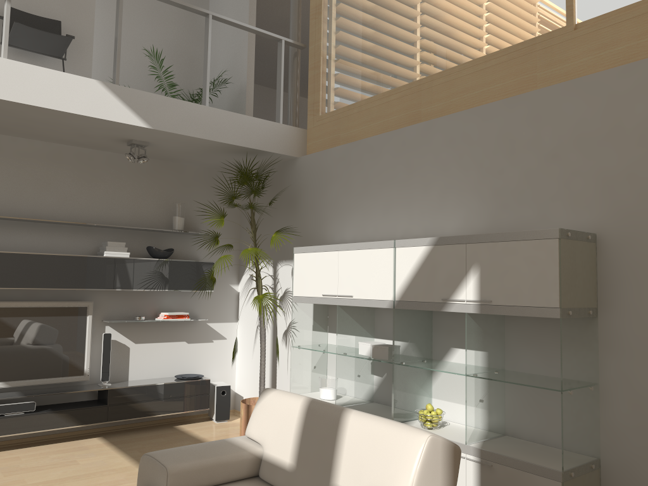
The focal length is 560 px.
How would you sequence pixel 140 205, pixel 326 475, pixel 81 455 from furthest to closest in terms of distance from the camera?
pixel 140 205 > pixel 81 455 > pixel 326 475

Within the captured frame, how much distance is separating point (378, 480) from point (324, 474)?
0.33 m

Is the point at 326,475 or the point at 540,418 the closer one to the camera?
the point at 326,475

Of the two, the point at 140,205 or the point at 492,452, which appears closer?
the point at 492,452

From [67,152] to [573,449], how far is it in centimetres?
480

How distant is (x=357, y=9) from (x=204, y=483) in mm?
4217

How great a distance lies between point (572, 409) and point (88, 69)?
16.6ft

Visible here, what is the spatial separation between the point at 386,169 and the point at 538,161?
53.4 inches

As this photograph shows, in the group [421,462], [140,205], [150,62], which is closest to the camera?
[421,462]

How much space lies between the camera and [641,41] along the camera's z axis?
10.4 ft

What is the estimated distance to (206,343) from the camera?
6.06 metres

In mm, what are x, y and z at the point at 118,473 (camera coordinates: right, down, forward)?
(-1538, 1723, 4204)

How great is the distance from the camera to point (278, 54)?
562 cm

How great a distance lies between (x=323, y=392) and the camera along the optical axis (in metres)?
4.58

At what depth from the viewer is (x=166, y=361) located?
5.78 m

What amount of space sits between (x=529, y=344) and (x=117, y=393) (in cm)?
366

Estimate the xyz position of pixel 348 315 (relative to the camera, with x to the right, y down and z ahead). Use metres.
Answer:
(0.20, 0.57, 4.42)

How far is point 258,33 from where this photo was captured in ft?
17.9

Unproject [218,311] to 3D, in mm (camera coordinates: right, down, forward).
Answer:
(-1159, 748, 6172)

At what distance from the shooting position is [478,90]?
4048mm

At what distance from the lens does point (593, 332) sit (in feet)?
10.3

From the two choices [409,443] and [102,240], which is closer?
[409,443]

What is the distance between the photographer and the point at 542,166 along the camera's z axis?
3.51 metres
